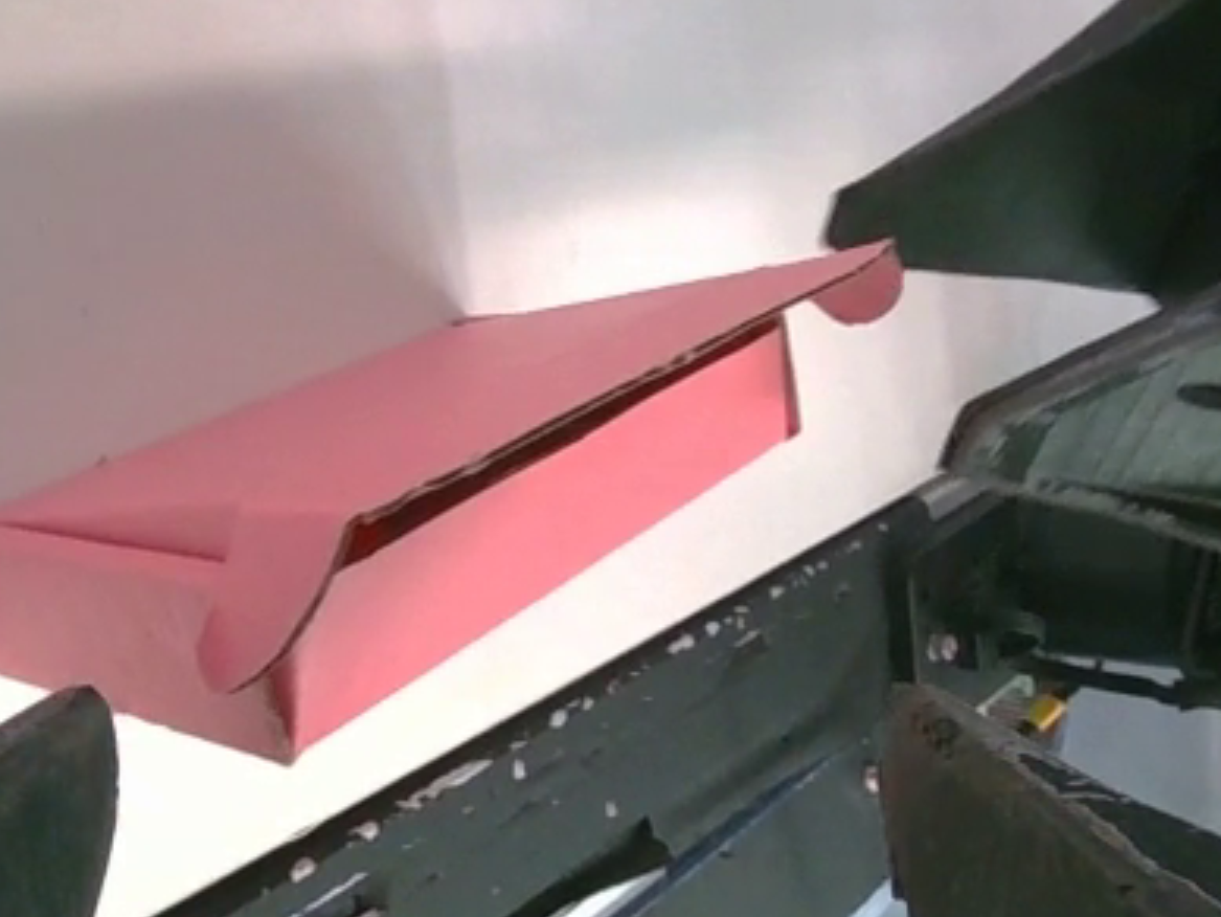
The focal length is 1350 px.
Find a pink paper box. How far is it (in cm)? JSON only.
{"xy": [249, 573], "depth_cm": 15.5}
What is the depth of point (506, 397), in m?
0.192
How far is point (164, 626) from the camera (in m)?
0.168
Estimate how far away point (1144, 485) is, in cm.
21.7
